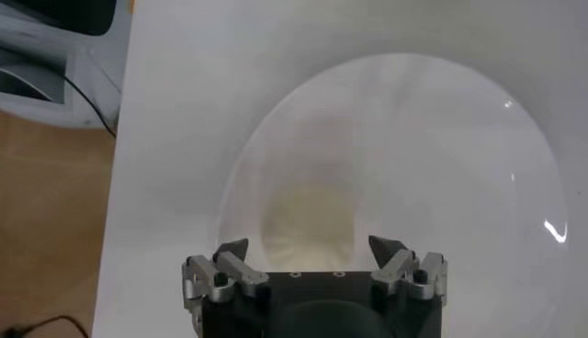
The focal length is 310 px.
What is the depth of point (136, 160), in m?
0.241
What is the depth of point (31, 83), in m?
0.704
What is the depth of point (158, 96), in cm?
24.2
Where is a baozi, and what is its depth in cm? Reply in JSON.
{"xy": [308, 221], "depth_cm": 25.8}
